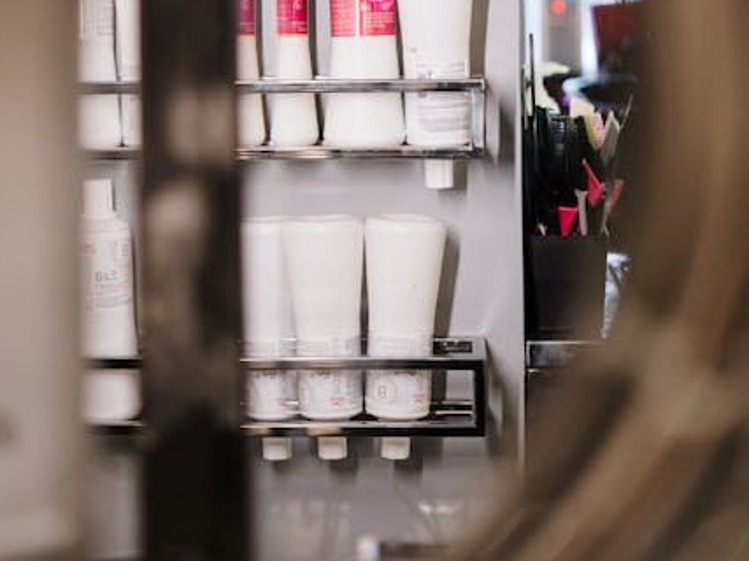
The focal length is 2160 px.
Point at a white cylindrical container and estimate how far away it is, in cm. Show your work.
Pixel: (107, 304)
Opposite edges: (100, 179), (113, 421)
Apparent size = sqrt((113 - 100)^2 + (421 - 179)^2) = 242 px
True size: about 24.4 cm
Depth = focal length * true size / apparent size = 2160 * 24.4 / 242 = 217.8 cm
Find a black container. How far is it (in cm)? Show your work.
Pixel: (563, 286)
Opposite edges: (562, 337), (567, 237)
Apparent size = sqrt((567 - 562)^2 + (337 - 237)^2) = 100 px
True size: about 10.7 cm
Depth = focal length * true size / apparent size = 2160 * 10.7 / 100 = 231.1 cm
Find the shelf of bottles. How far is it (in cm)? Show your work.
Pixel: (362, 425)
Opposite edges: (88, 425), (485, 390)
Apparent size = sqrt((485 - 88)^2 + (425 - 390)^2) = 399 px
True size: about 41.3 cm
Depth = focal length * true size / apparent size = 2160 * 41.3 / 399 = 223.6 cm
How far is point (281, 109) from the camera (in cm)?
224.5
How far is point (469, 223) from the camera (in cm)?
235.4
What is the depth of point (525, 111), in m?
2.33
